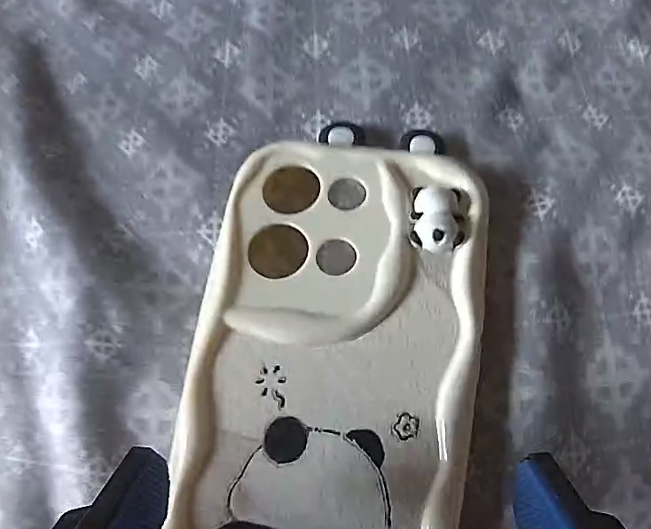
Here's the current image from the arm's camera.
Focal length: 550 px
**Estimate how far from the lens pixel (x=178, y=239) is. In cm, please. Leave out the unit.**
16.7

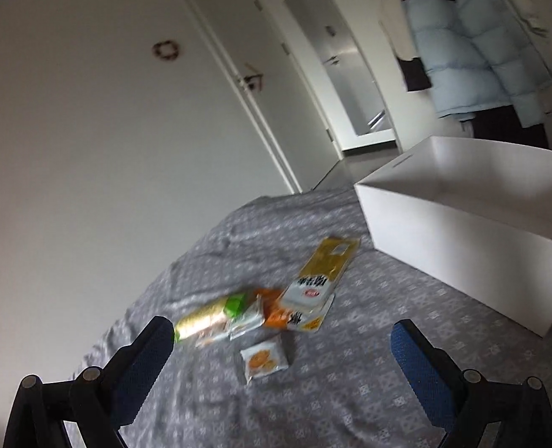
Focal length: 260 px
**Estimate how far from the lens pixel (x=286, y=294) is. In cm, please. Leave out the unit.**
38.1

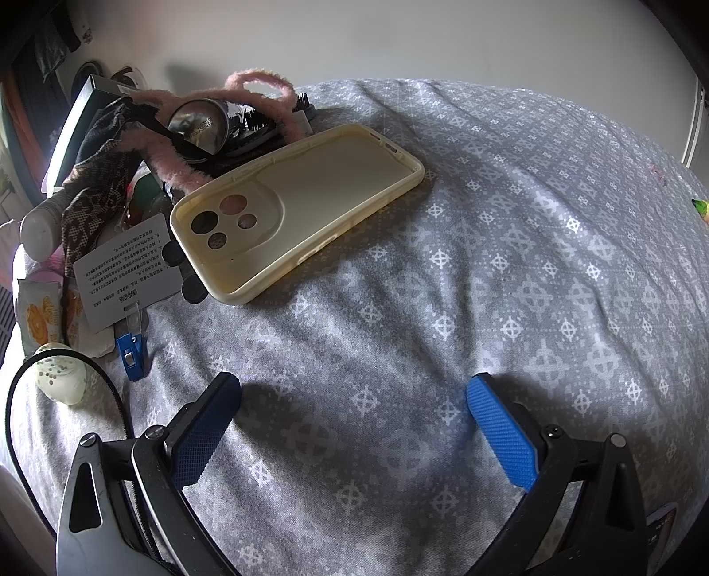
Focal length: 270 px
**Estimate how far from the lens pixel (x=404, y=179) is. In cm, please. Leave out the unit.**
17.1

